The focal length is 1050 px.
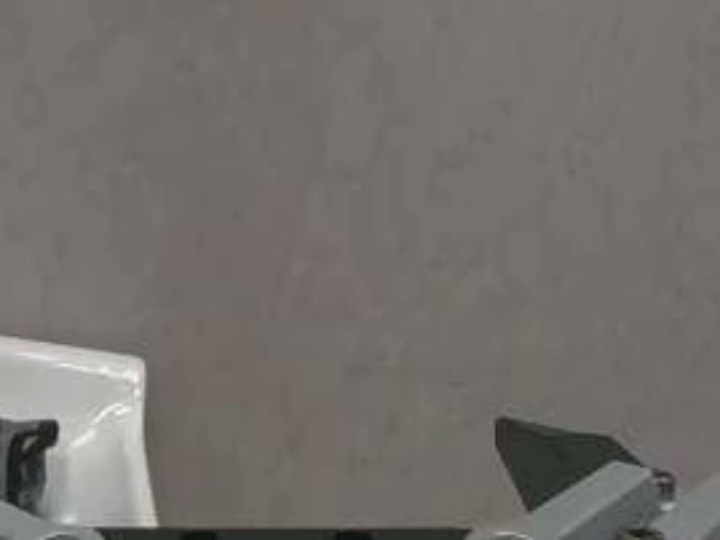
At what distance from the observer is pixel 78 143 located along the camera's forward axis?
0.636 metres

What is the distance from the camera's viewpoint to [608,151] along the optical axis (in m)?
0.747

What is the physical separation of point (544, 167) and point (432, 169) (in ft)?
0.263

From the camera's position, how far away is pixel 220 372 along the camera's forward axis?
0.728 meters

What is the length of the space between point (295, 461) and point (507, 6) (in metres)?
0.351

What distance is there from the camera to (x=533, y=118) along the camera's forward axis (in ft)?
2.368

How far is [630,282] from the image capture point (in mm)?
791

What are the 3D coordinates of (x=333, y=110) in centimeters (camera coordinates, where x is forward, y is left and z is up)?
(68.0, 1.9, 10.4)

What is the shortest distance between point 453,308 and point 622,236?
0.130 metres

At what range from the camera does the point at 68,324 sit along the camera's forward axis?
67.9 centimetres

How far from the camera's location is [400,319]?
752mm

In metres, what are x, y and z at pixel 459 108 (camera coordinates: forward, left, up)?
(0.704, -0.063, 0.108)

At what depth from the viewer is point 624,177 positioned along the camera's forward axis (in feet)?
2.486

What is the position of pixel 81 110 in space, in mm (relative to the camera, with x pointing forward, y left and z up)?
(630, 174, 99)

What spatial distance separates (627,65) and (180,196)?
0.312m

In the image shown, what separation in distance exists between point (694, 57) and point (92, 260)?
42.8 centimetres

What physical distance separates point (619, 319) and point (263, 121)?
0.309 meters

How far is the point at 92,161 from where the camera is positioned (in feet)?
2.111
